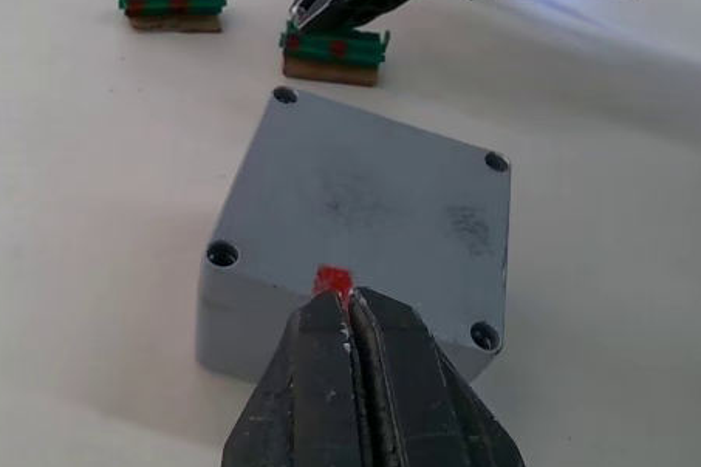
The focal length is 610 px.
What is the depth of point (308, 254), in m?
0.151
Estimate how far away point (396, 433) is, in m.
0.063
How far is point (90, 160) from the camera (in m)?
0.225
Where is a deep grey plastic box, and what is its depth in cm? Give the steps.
Position in the image: (342, 186)
Edge pixels: (215, 231), (507, 245)
Size in pixels = sqrt((507 - 215)^2 + (245 - 231)^2) = 292 px
True size ≈ 8.4 cm
Depth = focal length * true size / size in pixels = 610 * 8.4 / 292 = 17.5 cm
